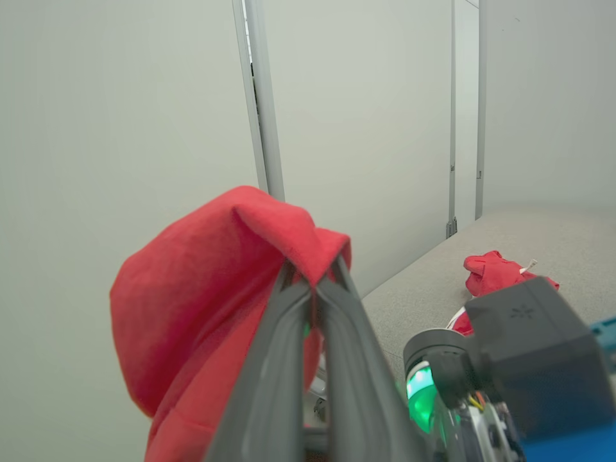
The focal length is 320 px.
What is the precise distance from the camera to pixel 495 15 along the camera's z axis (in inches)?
43.42

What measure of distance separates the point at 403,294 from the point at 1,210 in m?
0.681

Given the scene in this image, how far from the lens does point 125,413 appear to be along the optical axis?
598 millimetres

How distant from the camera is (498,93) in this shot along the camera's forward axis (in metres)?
1.189

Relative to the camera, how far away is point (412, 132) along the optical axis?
1.181 meters

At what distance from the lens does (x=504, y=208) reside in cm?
111.3

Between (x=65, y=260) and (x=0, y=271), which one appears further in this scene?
(x=65, y=260)

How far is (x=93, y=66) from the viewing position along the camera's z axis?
48.3 cm

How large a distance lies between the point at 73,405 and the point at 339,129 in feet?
2.796

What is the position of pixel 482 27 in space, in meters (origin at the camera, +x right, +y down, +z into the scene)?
(0.694, -0.807, 1.156)

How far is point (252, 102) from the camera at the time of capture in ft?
2.278

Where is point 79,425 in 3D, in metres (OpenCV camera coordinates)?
(-0.397, 0.338, 0.544)

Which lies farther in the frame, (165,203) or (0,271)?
(165,203)

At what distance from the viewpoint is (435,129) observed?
1304 millimetres

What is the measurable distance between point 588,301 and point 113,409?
2.880ft

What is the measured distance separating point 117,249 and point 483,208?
56.01 inches

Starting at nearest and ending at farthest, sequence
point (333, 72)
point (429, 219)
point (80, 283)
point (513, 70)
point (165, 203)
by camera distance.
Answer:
point (80, 283), point (165, 203), point (333, 72), point (513, 70), point (429, 219)

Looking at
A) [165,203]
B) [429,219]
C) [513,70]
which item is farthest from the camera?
[429,219]

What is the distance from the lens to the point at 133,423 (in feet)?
2.005

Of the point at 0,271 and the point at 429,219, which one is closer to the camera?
the point at 0,271

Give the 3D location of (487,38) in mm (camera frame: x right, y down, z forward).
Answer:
(709, -759, 1150)

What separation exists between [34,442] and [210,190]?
1.688 ft

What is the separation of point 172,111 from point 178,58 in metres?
0.099
